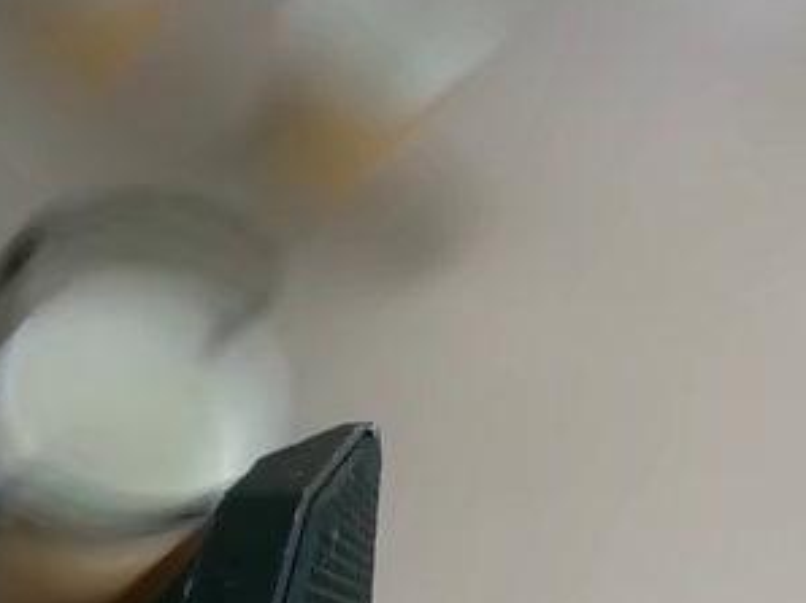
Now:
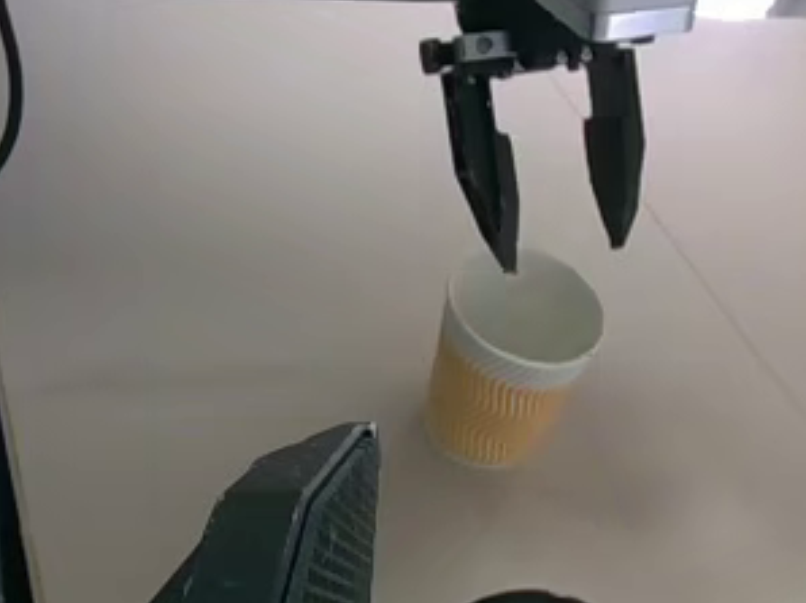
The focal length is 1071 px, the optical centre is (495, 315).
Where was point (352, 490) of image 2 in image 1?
on the gripper
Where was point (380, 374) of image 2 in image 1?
[227, 74]
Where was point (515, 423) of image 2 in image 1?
[333, 157]
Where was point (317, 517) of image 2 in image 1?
on the gripper
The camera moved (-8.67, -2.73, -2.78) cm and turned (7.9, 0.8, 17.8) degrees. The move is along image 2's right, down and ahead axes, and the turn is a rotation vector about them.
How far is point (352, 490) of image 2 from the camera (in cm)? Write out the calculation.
Same point in image 1: it moves with the camera, so can't triangulate
Estimated depth ≈ 9.1 cm
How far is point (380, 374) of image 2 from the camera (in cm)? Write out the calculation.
Same point in image 1: (227, 74)
Lens distortion: small
Corrected for the turn = (227, 74) rotated by (-7.9, -0.8, -17.8) degrees = (178, 316)
Disparity in x = 178 − 380 = -202 px
Pixels from centre = 178 − 495 = -317 px
Depth = (focal length × move right − pixels from centre × move ahead) ÷ disparity = (1071 × (-8.67) − (-317) × (-2.78)) ÷ (-202) = (-9285.57 − 881.26) ÷ (-202) = -10166.83 ÷ (-202) = 50.3 cm
